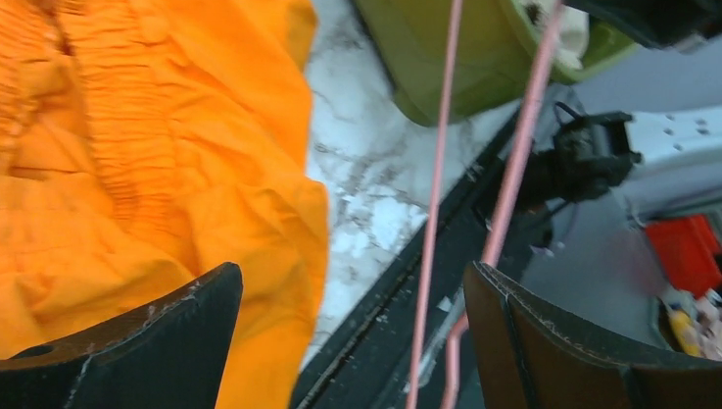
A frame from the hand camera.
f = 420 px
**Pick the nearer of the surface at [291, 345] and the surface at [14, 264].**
surface at [14, 264]

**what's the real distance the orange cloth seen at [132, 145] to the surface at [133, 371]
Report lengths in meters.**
0.197

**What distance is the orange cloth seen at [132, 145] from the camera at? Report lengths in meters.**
0.245

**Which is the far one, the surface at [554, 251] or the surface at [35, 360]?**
surface at [554, 251]

